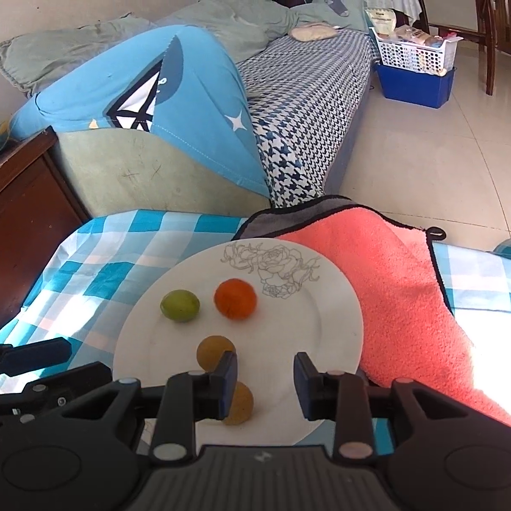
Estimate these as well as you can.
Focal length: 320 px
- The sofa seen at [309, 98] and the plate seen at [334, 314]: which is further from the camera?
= sofa
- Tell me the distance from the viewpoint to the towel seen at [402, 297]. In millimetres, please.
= 205
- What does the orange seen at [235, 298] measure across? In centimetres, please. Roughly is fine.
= 4
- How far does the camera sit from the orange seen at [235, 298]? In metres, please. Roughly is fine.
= 0.25
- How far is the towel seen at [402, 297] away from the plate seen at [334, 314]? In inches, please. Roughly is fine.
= 2
